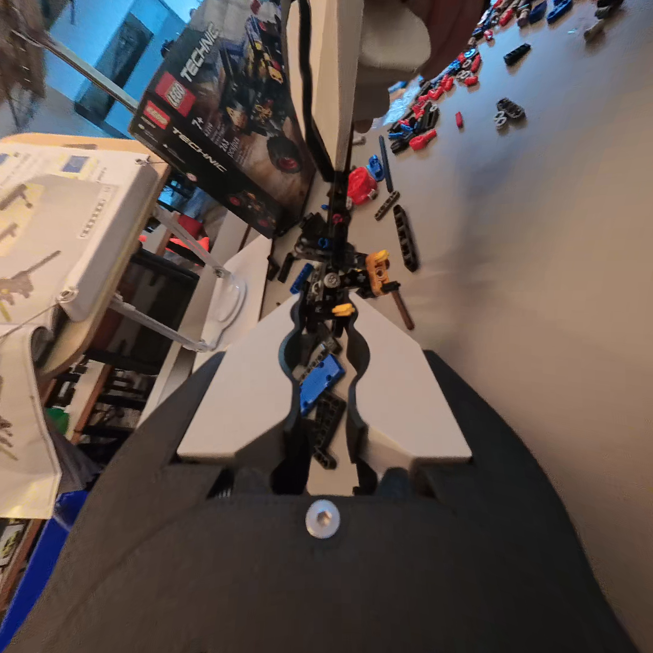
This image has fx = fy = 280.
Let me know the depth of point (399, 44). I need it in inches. around 5.1 inches
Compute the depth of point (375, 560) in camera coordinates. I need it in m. around 0.045 meters
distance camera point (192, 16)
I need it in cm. around 28.7 centimeters
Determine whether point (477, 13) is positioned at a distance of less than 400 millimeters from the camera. yes
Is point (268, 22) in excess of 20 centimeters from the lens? yes
